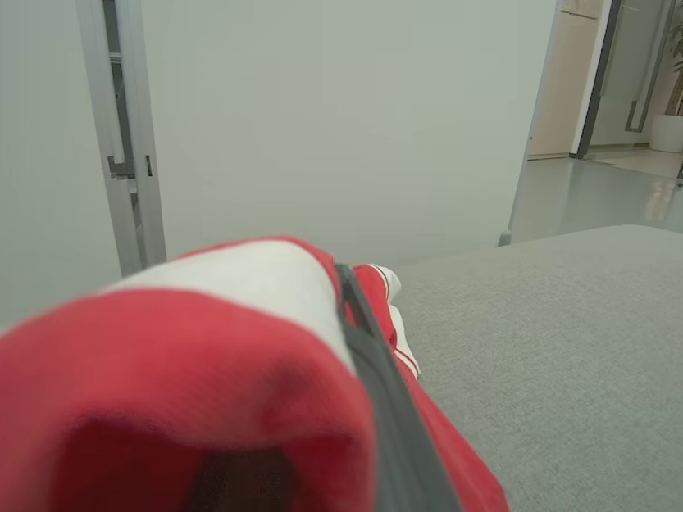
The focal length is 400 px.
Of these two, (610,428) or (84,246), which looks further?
(84,246)

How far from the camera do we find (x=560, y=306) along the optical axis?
0.50 m

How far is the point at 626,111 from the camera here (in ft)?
12.18

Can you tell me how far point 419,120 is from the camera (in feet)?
2.89

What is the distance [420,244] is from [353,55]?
0.48m

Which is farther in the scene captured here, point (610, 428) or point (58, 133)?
point (58, 133)

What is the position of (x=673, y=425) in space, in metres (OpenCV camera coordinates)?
(0.269, 0.138, 0.343)

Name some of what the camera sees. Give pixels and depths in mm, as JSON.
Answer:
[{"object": "grey metal post", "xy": [110, 70], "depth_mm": 556}]

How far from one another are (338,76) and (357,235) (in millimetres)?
339

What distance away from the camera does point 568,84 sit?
3.31 metres

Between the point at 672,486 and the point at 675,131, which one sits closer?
the point at 672,486

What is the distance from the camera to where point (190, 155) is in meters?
0.66

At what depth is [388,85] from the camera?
2.653 ft

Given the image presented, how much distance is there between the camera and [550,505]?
0.27 m

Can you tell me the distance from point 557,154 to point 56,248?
3853 mm

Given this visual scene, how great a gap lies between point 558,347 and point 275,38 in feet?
2.02

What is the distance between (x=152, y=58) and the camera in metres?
0.58

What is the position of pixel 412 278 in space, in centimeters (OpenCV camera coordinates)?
(9.4, 3.0, 55.1)
